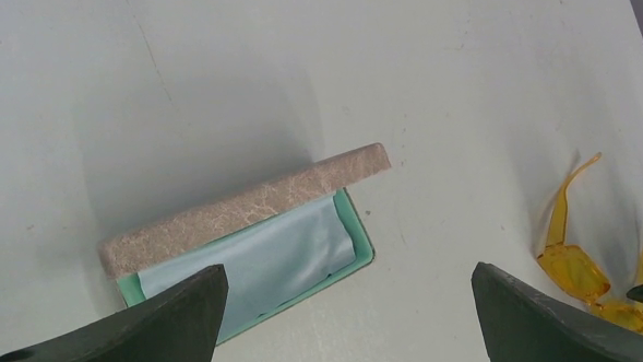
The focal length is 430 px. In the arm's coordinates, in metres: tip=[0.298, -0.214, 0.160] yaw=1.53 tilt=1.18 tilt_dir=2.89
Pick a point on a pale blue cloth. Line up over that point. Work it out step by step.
Pale blue cloth: pixel (275, 258)
Spot straight below the gripper: (248, 290)
Error right in the image ≈ 0.018 m
Error up in the image ≈ 0.022 m
Image right, in the arm's axes = (cos(yaw), sin(yaw)) = (cos(1.53), sin(1.53)) = (0.041, 0.999)
Image up, in the arm's axes = (-sin(yaw), cos(yaw)) = (-0.999, 0.041)
Move = error right * image right + error up * image up = 0.018 * (0.041, 0.999) + 0.022 * (-0.999, 0.041) = (-0.021, 0.019) m
New position = tip + move = (0.298, -0.214) + (-0.021, 0.019) = (0.277, -0.195) m
Length of the move = sqrt((-0.021)^2 + 0.019^2) = 0.028 m
Lined up before moving (within 0.02 m)? 0.028 >= 0.02, so no
